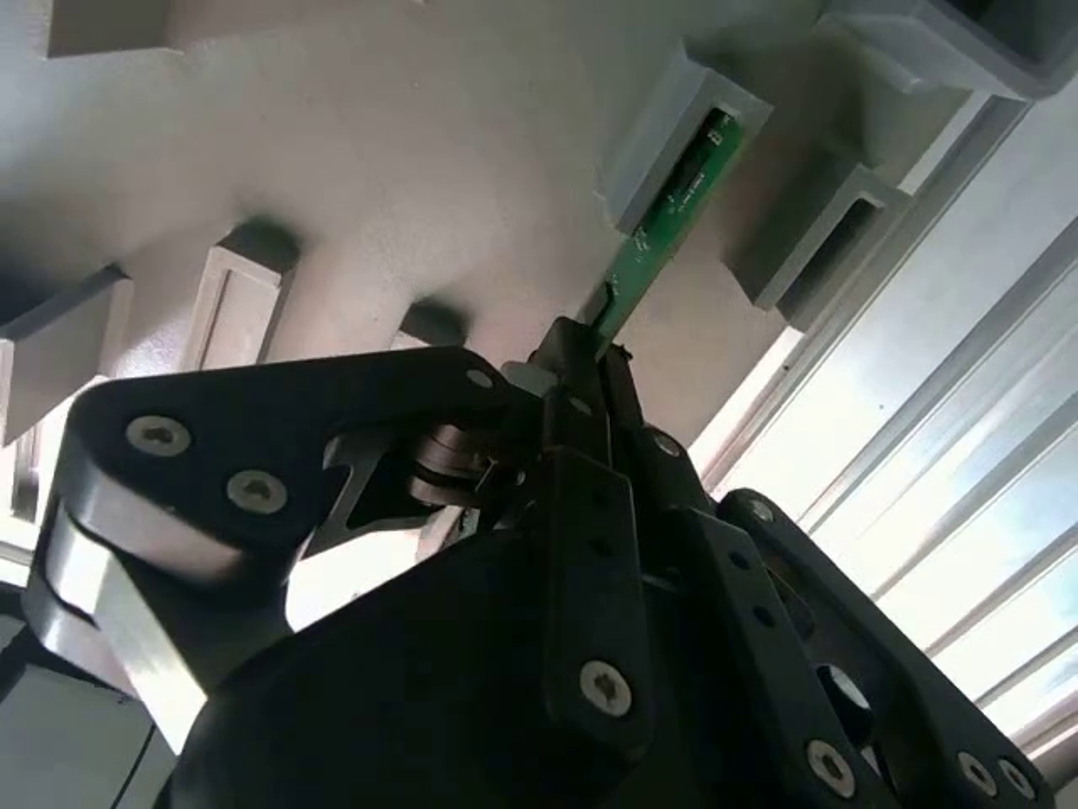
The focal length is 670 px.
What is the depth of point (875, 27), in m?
0.12
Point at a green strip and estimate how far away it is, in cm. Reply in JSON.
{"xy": [664, 228], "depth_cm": 14.4}
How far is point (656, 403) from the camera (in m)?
0.19
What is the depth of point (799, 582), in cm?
11.1
